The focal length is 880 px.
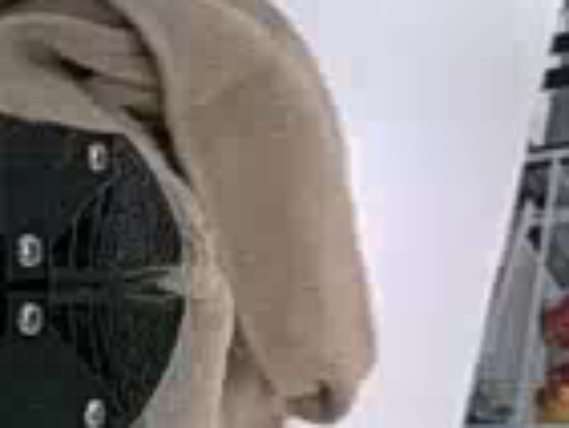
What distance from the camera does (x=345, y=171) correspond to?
402mm

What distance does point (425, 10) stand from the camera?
2.073ft

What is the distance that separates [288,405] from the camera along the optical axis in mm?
421

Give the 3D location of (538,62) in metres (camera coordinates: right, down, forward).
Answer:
(0.233, -0.140, 0.788)

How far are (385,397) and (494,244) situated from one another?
197mm

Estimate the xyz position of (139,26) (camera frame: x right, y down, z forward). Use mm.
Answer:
(-52, -70, 356)

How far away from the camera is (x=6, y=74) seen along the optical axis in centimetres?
34.4

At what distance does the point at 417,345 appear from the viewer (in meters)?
0.563

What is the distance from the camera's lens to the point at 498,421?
69.15 inches

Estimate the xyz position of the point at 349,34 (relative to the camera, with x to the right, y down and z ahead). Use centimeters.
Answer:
(4.2, -11.0, 55.0)

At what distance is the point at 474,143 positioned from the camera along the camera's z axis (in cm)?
66.2

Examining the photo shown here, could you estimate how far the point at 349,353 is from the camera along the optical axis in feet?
1.331

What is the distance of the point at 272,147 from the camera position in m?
0.379
